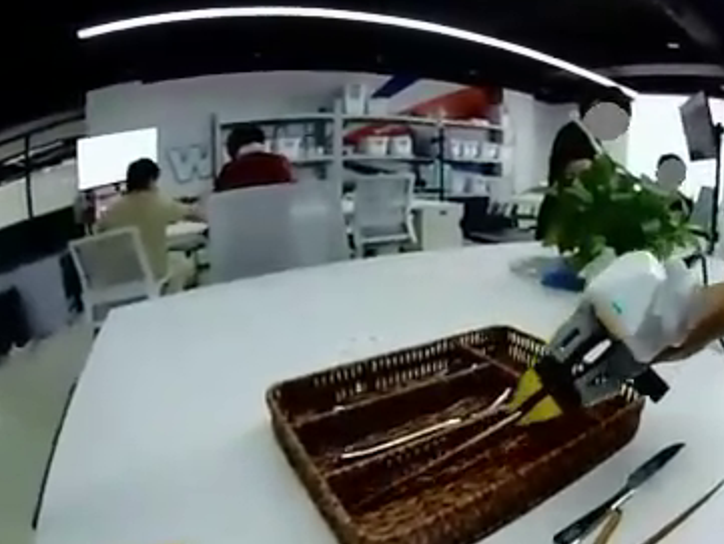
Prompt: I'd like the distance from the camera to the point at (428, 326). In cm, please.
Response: I'd say 73.0 cm.

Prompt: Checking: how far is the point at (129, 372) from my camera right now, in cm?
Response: About 62.7 cm.

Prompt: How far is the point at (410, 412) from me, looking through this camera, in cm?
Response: 43.8 cm or so.

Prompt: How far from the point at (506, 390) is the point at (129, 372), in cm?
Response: That's roughly 59.1 cm.

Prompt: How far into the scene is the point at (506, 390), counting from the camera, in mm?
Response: I'd estimate 446 mm.

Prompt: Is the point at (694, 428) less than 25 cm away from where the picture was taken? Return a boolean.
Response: false

